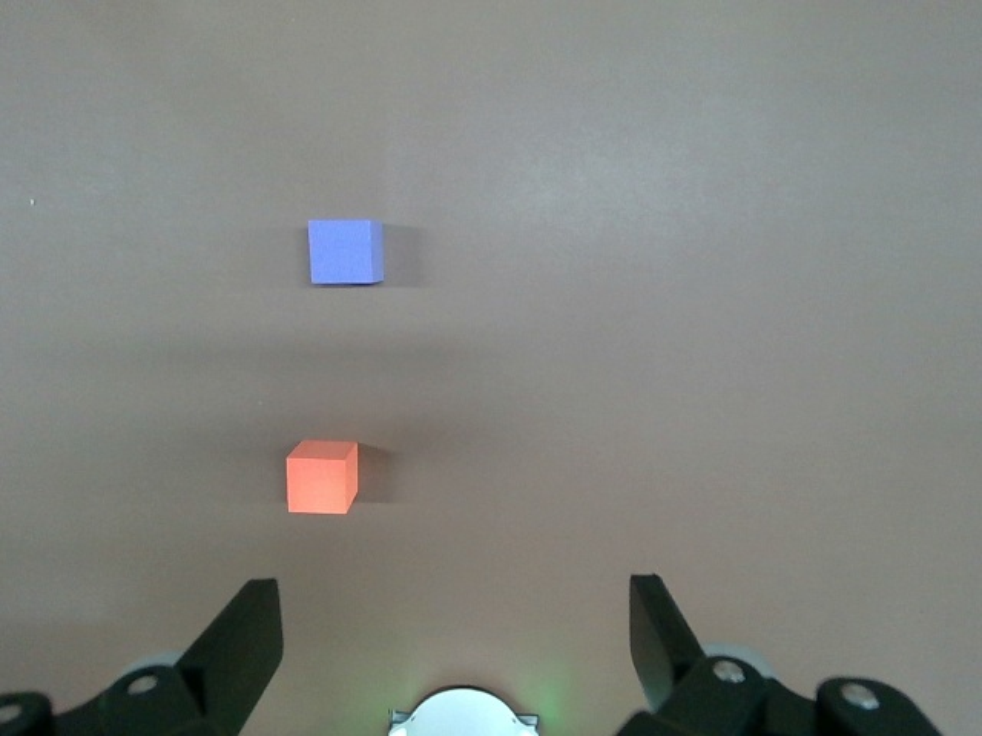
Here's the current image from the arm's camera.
If you rotated this photo by 180 degrees, would the orange block at (322, 468) be the lower of the two, compared with the blue block at (346, 246)? -> no
If arms enter from the left and right edges of the photo and the nearer arm always does the grasp, should the left arm take the orange block at (322, 468)? -> yes
Using screen coordinates where y increases downward, is the dy needed to move a cursor from the blue block at (346, 246) to the orange block at (322, 468) positive or negative? -> positive
